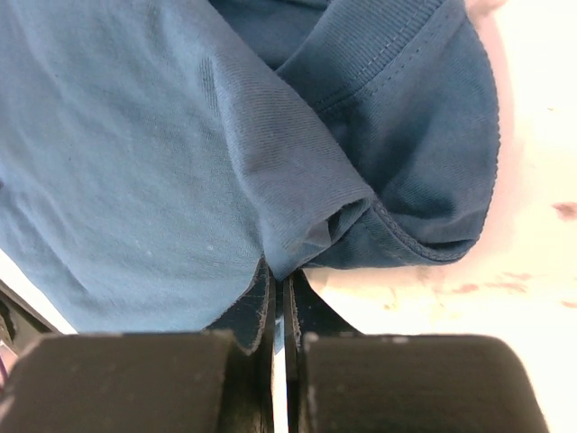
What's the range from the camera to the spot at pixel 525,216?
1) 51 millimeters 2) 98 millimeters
2
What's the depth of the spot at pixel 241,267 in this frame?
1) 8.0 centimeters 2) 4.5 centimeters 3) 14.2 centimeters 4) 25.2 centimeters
3
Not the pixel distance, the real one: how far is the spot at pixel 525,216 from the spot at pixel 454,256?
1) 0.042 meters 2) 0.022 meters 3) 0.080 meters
2
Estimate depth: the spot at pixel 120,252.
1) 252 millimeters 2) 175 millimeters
2
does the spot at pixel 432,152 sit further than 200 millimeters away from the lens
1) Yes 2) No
2
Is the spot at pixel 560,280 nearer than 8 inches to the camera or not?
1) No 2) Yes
2
